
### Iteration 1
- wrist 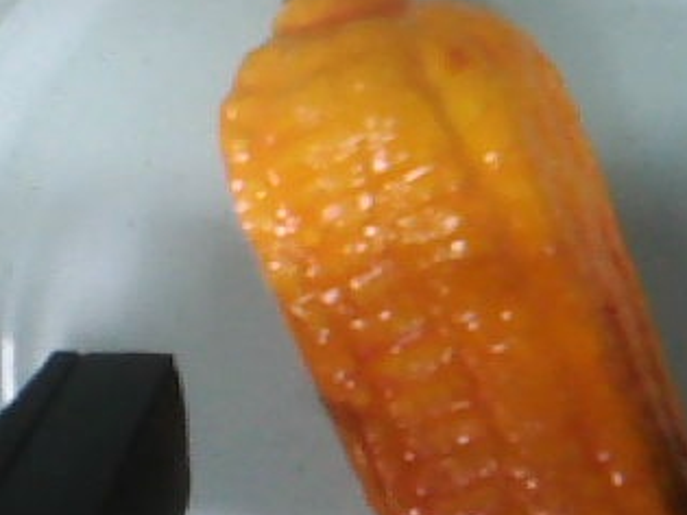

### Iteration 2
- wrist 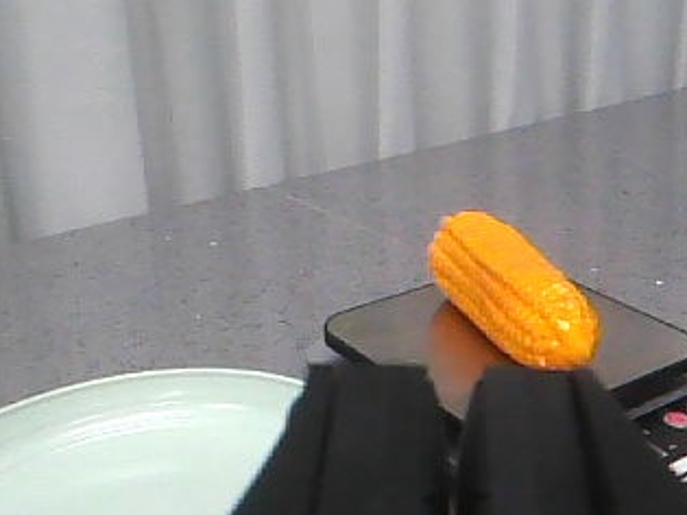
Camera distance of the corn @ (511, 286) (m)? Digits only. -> 0.461
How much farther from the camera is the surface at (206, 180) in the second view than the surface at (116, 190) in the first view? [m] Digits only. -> 0.686
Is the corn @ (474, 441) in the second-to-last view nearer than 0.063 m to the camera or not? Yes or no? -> no
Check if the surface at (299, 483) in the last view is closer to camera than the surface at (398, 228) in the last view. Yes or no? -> yes
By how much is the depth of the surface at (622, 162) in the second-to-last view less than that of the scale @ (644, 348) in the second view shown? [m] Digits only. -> 0.311
